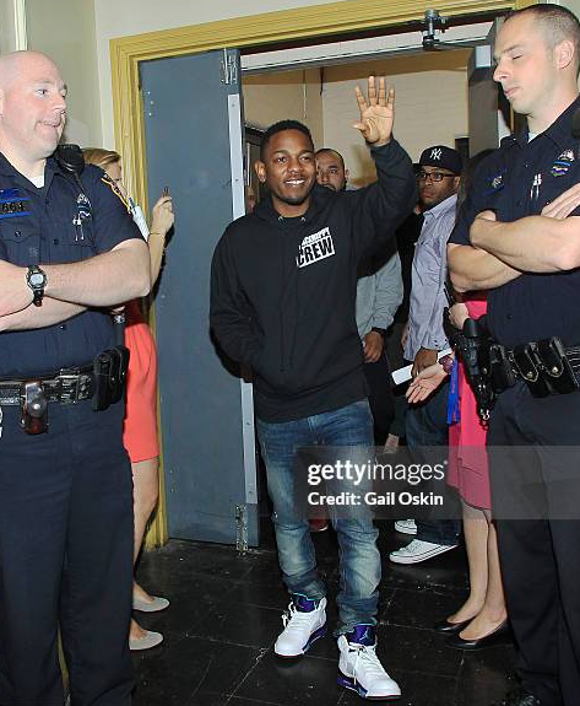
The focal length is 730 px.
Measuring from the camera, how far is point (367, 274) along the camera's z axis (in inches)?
144

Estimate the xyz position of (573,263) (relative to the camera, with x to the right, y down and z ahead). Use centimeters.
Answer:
(71, -22, 183)

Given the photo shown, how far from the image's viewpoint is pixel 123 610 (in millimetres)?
2079

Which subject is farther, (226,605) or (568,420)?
(226,605)

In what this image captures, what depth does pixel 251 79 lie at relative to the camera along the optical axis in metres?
5.13

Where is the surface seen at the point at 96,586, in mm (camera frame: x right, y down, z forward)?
(-537, 646, 2021)

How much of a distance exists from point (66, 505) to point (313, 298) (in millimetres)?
1072

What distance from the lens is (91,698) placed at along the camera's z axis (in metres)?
2.01

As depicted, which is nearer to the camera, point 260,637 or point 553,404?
point 553,404

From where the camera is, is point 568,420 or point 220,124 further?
point 220,124

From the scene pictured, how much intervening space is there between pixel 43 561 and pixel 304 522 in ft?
3.43

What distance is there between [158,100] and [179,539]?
2.22 meters

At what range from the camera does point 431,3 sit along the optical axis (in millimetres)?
3099

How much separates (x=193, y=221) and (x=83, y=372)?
5.87ft

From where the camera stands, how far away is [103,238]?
2.04 metres

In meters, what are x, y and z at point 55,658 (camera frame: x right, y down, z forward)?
(-0.62, 0.81, 1.94)

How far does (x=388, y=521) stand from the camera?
156 inches

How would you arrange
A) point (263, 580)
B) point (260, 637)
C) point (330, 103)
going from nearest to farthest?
point (260, 637) < point (263, 580) < point (330, 103)

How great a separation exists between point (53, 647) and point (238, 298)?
133cm

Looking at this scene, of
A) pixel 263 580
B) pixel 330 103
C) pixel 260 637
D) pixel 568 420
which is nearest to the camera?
pixel 568 420

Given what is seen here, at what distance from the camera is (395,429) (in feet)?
14.1

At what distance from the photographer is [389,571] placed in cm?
334

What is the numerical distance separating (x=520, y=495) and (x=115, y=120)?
103 inches
